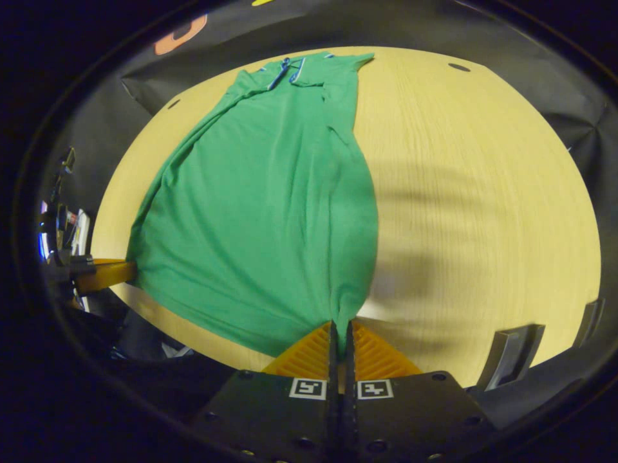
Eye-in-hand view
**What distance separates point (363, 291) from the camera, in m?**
0.137 metres

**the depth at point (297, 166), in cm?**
17.3 centimetres

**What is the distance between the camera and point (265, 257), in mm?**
159 millimetres

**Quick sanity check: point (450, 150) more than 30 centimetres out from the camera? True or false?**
False

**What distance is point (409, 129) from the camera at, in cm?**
16.3 centimetres

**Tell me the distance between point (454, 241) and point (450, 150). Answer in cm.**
10.3 centimetres

